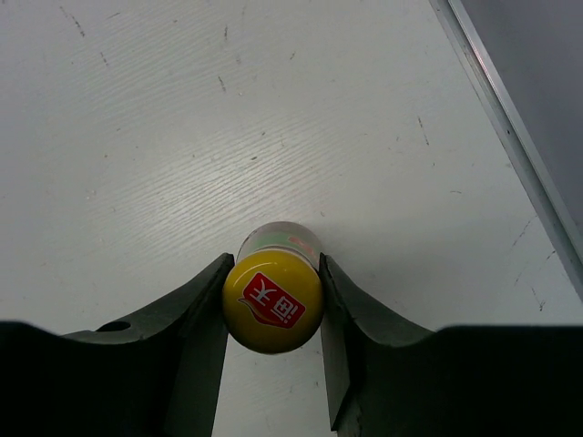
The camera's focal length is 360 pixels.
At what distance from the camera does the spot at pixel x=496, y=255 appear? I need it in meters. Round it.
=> 0.30 metres
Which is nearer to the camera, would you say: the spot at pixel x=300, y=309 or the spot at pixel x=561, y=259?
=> The spot at pixel x=300, y=309
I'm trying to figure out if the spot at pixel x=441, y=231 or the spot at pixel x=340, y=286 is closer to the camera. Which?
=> The spot at pixel x=340, y=286
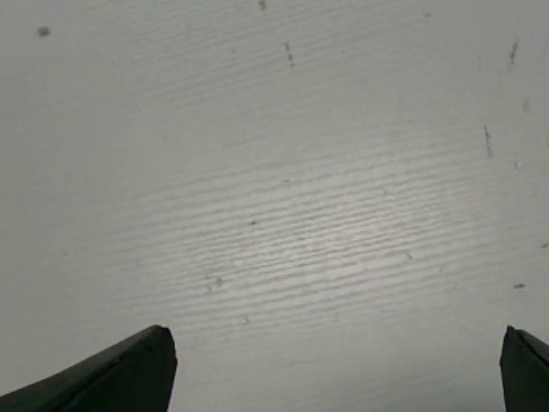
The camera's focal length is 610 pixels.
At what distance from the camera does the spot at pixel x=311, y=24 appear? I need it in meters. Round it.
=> 0.31 metres
